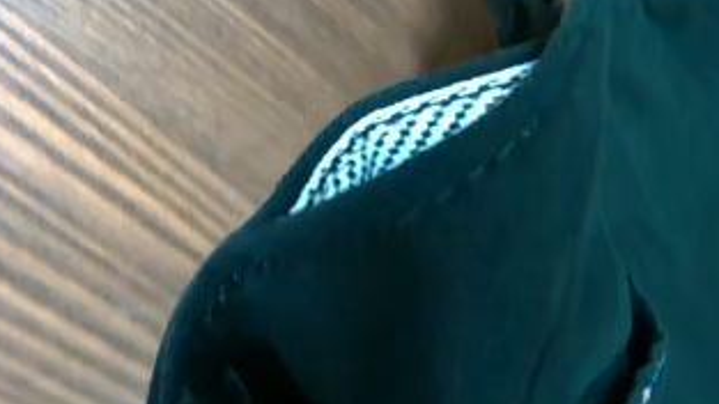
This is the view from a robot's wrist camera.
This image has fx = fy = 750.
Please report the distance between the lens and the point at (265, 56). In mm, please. 203 mm
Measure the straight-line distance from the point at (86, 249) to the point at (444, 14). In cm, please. 12.0 cm
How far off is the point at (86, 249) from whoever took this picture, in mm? 194 mm
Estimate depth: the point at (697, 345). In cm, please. 26.1 cm
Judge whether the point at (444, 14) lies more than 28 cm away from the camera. no
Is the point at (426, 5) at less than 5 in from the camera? no
